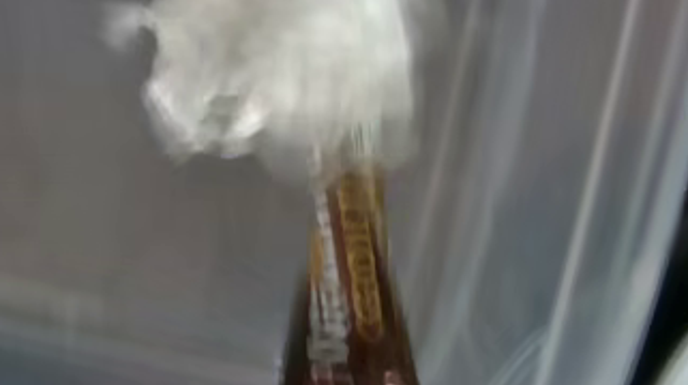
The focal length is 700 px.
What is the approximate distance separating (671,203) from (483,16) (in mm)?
80

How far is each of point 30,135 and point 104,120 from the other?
0.078ft

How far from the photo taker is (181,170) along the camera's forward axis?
21.2 centimetres

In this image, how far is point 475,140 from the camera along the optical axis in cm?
21.7

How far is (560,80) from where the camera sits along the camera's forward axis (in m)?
0.22

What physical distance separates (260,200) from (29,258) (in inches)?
3.02

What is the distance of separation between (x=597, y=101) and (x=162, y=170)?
0.13m

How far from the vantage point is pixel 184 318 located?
0.22 meters

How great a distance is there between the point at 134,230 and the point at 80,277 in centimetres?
2.4

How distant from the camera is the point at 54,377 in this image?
217mm

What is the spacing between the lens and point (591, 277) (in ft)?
0.71

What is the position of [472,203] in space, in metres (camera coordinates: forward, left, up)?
(0.218, -0.039, -0.004)

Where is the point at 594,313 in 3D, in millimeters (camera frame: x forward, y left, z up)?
(216, -75, -37)

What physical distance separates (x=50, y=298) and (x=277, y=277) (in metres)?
0.07

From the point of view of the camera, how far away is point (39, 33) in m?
0.21

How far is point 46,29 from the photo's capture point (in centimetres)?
20.7

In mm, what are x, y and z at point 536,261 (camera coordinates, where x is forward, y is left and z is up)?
(217, -58, -21)

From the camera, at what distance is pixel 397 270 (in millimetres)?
213
